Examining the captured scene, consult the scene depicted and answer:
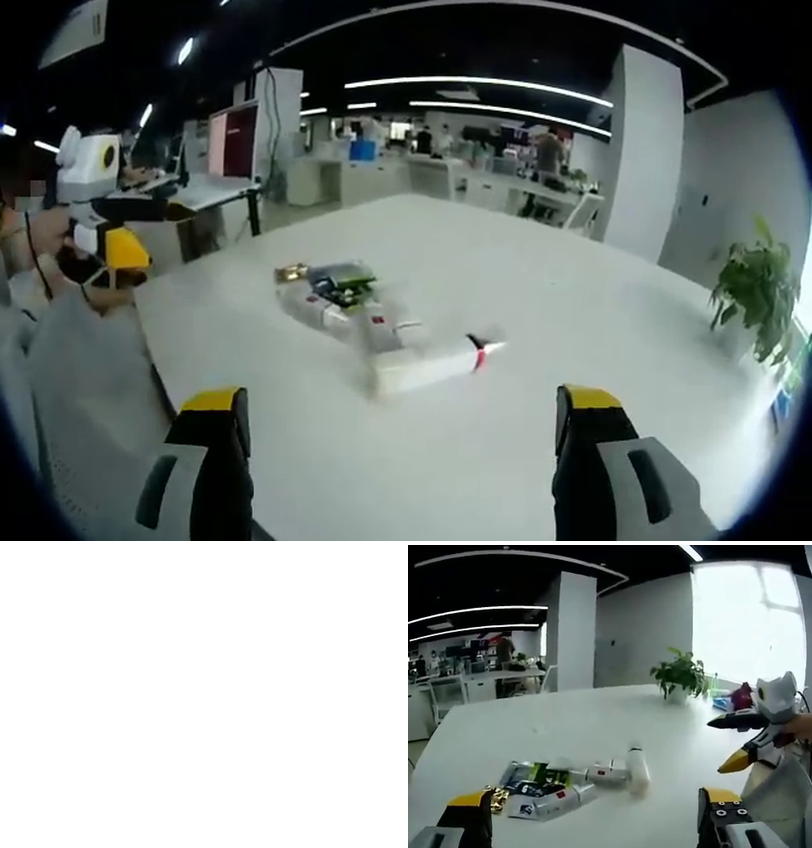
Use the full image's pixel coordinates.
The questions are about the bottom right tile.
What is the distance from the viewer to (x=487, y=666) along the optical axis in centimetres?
343.6

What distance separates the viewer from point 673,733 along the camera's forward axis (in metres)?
0.639

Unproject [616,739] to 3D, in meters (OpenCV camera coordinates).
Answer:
(0.023, 0.140, 0.570)

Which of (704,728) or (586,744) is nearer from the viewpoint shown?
(586,744)

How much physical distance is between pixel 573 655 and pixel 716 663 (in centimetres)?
228.5

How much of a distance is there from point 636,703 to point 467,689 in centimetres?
209.2

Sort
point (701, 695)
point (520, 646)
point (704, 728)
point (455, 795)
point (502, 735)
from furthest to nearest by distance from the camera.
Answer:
point (520, 646)
point (701, 695)
point (704, 728)
point (502, 735)
point (455, 795)

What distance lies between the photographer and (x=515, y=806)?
24.7 cm

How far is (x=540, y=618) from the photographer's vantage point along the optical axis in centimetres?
512.7

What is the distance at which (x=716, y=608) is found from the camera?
1.978 m

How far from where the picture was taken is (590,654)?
3.135 m

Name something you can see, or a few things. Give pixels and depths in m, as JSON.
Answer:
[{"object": "green packet", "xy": [542, 776], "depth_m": 0.345}, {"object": "loose cluster mid-desk", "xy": [599, 844], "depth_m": 0.200}, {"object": "white bottle", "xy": [637, 769], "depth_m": 0.349}]

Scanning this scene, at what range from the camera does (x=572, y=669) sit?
9.786ft

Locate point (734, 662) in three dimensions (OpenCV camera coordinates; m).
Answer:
(1.697, -0.500, 1.920)

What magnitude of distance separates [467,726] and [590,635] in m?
2.798

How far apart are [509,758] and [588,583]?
10.821ft

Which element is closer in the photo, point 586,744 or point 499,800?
point 499,800

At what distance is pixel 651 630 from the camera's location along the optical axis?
2.874m
